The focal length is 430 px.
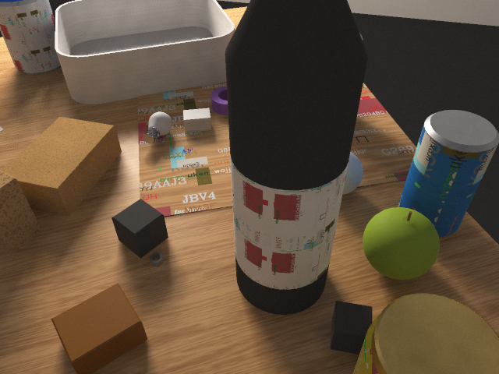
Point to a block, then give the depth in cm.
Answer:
(99,329), 34.8 cm

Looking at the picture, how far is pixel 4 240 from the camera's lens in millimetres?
432

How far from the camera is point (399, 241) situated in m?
0.380

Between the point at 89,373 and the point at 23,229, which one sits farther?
the point at 23,229

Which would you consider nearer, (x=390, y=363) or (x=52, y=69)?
(x=390, y=363)

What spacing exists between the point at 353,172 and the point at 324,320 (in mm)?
167

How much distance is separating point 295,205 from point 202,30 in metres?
0.664

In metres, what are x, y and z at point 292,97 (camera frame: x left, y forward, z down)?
(-0.024, 0.239, -0.050)

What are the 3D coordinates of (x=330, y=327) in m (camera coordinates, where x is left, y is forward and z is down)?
(-0.072, 0.382, 0.125)

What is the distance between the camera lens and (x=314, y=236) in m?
0.325

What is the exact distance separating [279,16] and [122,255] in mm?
307

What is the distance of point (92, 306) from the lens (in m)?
0.364

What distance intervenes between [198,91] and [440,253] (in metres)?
0.432

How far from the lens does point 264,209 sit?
1.002 feet

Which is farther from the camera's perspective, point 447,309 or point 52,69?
point 52,69

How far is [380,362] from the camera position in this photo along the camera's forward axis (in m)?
0.262

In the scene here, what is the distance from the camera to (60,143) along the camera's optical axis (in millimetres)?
516

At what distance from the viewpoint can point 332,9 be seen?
229mm
